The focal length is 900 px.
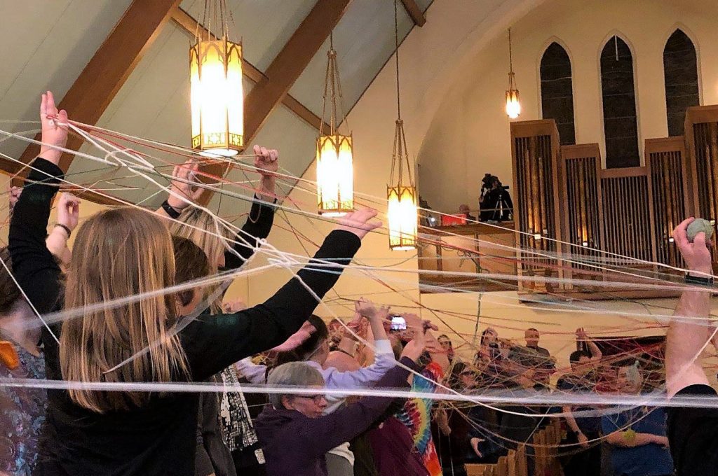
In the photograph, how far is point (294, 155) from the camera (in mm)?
9203

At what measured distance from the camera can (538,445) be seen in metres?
4.50

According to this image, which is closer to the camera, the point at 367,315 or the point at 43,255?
the point at 43,255

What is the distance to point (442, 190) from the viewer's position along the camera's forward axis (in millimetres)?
10383

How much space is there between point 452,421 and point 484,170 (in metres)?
5.73

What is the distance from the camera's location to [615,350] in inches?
219

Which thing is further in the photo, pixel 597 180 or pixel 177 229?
pixel 597 180

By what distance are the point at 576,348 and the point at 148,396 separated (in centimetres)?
463

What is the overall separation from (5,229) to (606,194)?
7.39 metres

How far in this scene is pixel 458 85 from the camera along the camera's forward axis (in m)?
10.4

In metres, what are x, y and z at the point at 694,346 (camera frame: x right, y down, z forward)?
(0.64, 0.21, 1.72)

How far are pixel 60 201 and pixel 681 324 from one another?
4.56ft

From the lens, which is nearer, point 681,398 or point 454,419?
point 681,398

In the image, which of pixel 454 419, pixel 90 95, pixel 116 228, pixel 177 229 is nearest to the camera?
pixel 116 228

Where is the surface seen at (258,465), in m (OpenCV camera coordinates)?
(-0.25, 0.57, 2.25)

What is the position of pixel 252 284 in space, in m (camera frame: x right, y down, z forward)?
(-1.12, 0.49, 9.42)

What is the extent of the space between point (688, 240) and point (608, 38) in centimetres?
912

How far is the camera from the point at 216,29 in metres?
6.74

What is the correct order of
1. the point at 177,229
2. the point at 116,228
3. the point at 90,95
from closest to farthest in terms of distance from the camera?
the point at 116,228, the point at 177,229, the point at 90,95

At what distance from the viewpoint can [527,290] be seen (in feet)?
27.6

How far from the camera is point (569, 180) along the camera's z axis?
9461mm

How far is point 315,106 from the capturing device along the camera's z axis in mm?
8938

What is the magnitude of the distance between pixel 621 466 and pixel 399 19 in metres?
5.94
